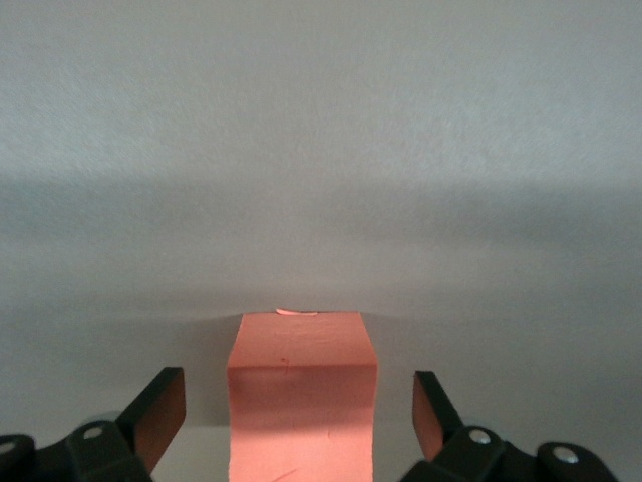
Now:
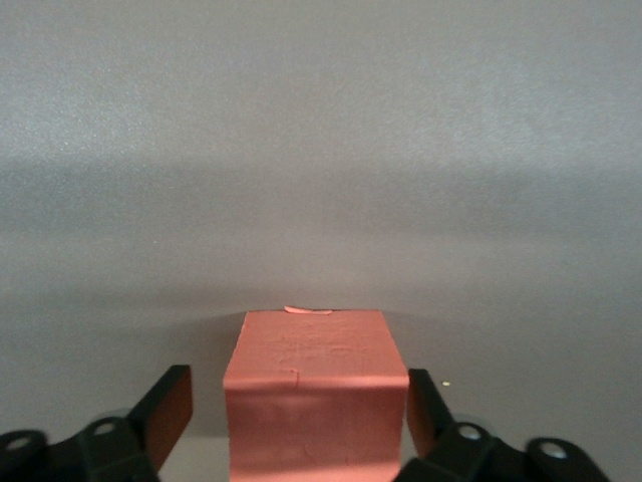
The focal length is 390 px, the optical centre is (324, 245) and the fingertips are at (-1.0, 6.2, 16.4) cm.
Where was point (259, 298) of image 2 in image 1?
[254, 302]
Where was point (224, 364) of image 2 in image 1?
[224, 357]
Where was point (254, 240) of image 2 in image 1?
[250, 252]
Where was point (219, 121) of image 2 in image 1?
[219, 151]
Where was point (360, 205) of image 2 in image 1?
[341, 222]
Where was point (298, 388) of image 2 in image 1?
[287, 374]
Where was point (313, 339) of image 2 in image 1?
[301, 336]
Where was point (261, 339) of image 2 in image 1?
[256, 336]
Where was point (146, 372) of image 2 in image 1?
[149, 368]
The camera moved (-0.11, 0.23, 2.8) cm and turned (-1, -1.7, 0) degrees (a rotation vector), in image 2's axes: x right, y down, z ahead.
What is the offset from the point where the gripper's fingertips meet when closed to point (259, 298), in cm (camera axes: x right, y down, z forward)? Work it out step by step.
In image 1: (254, 302)
Lens distortion: small
Corrected for the turn = (254, 302) rotated by (1, 1.7, 0) degrees = (266, 295)
Shift in x = 266 - 259 = 7 px, too small to triangulate
Depth by eye: about 17.6 cm
Right of the camera = (x - centre x) * depth / focal length = (259 - 324) * 17.6 / 390 = -2.9 cm
Down from the camera = (y - centre y) * depth / focal length = (298 - 245) * 17.6 / 390 = 2.4 cm
Offset = (right, down, depth) - fingertips = (-2.9, 2.4, 17.6) - (-1.0, 6.2, 16.4) = (-1.9, -3.8, 1.2) cm
Would closing now pinch that exact spot? no
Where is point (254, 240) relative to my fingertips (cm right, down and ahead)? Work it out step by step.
In image 1: (250, 252)
Lens distortion: small
Corrected for the turn = (250, 252) rotated by (1, 1.7, 0) degrees = (262, 245)
Shift in x = 262 - 254 = 8 px, too small to triangulate
Depth by eye: about 17.0 cm
Right of the camera = (x - centre x) * depth / focal length = (254 - 324) * 17.0 / 390 = -3.1 cm
Down from the camera = (y - centre y) * depth / focal length = (240 - 245) * 17.0 / 390 = -0.2 cm
Offset = (right, down, depth) - fingertips = (-3.1, -0.2, 17.0) - (-1.0, 6.2, 16.4) = (-2.1, -6.4, 0.6) cm
Would closing now pinch that exact spot? no
